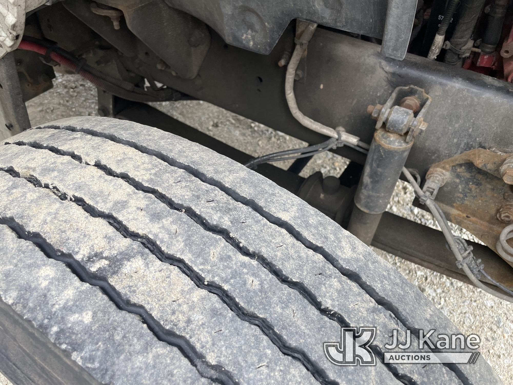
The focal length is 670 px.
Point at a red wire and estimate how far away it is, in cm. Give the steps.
Location: (60, 61)
Endpoints: (20, 41), (104, 85)
Size in the image = sqrt((104 - 20)**2 + (85 - 41)**2) = 95 px
Real size ~ 22.5 cm
Depth = focal length * real size / size in the image = 670 * 22.5 / 95 = 158.7 cm
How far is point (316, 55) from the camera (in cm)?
135.1
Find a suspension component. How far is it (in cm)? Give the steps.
Location: (386, 156)
Endpoints: (358, 236), (412, 85)
Size in the image = sqrt((412 - 358)**2 + (236 - 85)**2) = 160 px
Real size ~ 30.1 cm
Depth = focal length * real size / size in the image = 670 * 30.1 / 160 = 126.0 cm
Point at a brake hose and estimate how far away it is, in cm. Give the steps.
Location: (96, 79)
Endpoints: (19, 42), (178, 98)
Size in the image = sqrt((178 - 19)**2 + (98 - 42)**2) = 169 px
Real size ~ 41.5 cm
Depth = focal length * real size / size in the image = 670 * 41.5 / 169 = 164.5 cm
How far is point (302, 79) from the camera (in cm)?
138.5
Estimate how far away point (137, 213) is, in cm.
106.1
